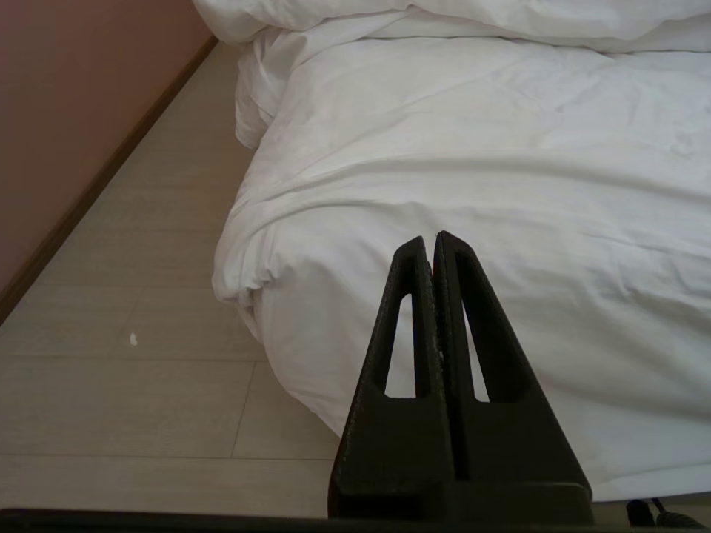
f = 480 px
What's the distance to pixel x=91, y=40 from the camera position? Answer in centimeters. 135.2 centimeters
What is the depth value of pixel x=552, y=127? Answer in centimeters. 42.2 centimeters
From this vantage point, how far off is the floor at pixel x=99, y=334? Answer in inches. 40.1 inches
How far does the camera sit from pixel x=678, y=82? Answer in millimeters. 494 millimeters
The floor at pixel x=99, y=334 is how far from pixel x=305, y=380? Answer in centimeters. 72.6 centimeters
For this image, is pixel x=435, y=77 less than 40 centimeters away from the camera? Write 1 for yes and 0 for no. 0
